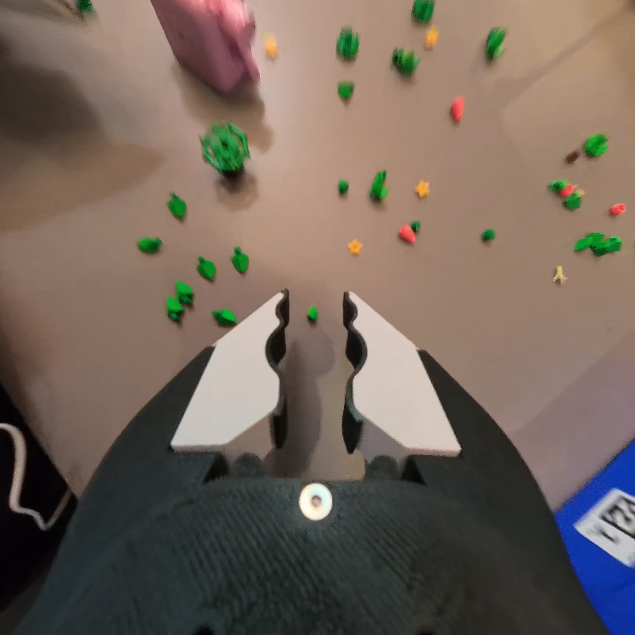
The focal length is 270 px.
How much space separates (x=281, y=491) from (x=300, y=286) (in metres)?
0.144

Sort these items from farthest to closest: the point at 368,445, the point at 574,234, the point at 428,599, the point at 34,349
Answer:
the point at 574,234 → the point at 34,349 → the point at 368,445 → the point at 428,599

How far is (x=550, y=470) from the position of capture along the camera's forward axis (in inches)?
7.72

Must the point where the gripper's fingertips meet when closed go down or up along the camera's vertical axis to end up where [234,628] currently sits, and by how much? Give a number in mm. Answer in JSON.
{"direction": "down", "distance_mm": 57}

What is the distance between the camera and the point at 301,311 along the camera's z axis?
18.4 cm

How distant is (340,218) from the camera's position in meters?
0.187

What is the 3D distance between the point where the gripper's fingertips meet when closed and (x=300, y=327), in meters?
0.039

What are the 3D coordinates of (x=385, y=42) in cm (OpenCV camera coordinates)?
(4.8, -19.7, 19.1)

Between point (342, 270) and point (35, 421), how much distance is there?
0.219 meters

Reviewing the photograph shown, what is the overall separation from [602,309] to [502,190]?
0.119 meters

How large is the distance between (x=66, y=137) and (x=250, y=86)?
0.123 metres

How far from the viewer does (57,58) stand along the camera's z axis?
17.0 cm

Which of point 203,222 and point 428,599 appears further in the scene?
point 203,222

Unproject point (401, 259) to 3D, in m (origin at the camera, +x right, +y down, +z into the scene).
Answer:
(0.060, -0.041, 0.191)

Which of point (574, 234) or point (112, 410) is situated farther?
point (574, 234)

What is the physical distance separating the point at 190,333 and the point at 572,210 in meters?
0.295

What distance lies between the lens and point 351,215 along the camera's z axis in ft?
0.616

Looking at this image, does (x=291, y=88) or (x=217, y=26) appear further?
(x=291, y=88)

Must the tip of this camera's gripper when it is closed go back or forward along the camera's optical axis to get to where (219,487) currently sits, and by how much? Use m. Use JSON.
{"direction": "back", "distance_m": 0.101}

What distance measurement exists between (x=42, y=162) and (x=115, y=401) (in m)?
0.159

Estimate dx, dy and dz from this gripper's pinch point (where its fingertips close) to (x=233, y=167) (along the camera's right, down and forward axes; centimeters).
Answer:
(-5.1, -7.6, 0.9)

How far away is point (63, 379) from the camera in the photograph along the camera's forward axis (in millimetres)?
169

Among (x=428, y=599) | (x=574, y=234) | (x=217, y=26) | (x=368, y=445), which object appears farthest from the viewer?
(x=574, y=234)

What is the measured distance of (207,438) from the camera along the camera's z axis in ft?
0.212

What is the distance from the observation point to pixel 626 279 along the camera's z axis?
206mm

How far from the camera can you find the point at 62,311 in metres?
0.170

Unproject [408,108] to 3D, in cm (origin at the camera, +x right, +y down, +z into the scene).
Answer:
(6.6, -15.0, 19.2)
